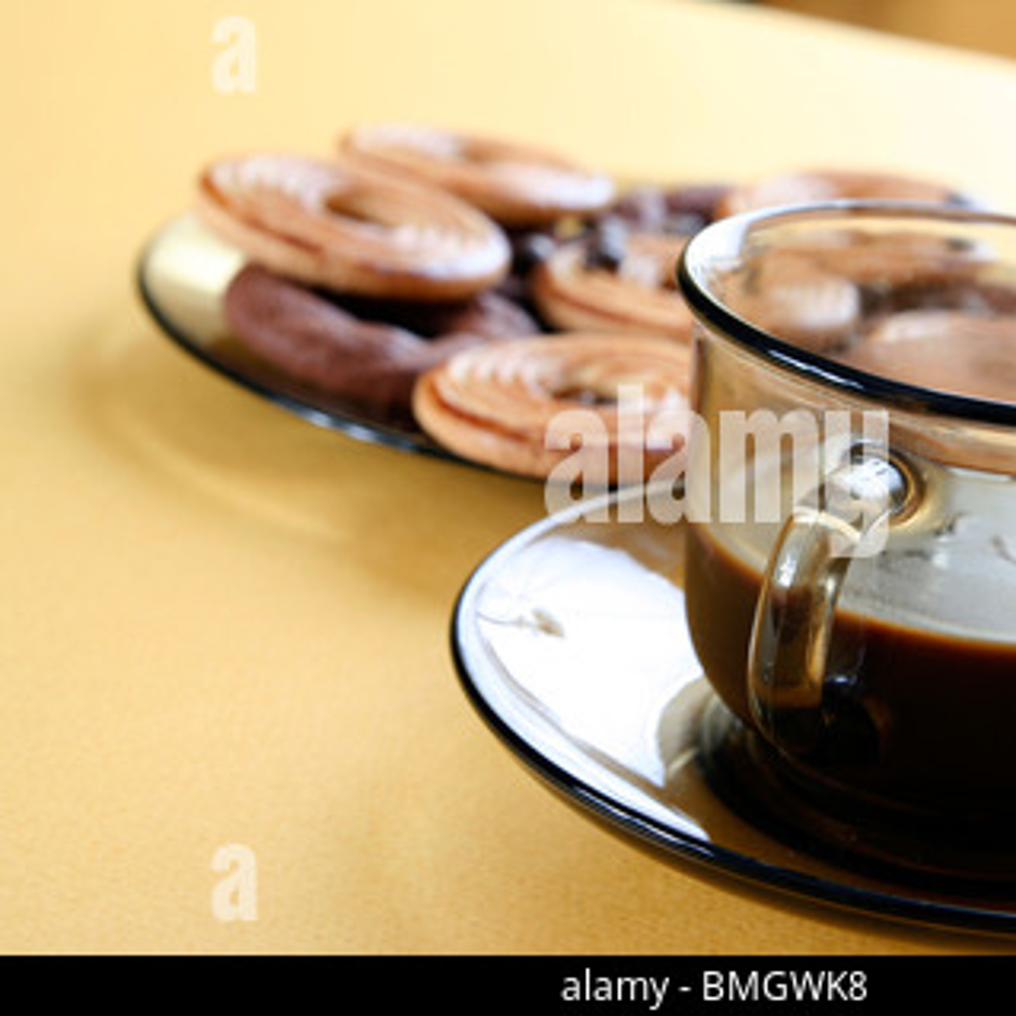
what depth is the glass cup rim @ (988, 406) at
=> 32.0 centimeters
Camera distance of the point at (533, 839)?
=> 37.0 centimeters
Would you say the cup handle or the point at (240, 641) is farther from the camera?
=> The point at (240, 641)
